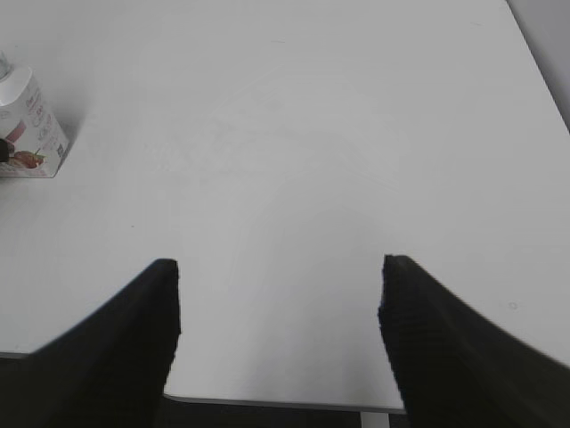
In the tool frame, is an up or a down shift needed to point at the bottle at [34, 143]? down
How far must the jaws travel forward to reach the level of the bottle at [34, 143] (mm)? 286 mm
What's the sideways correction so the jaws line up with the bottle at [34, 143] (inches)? left by 8.5 in
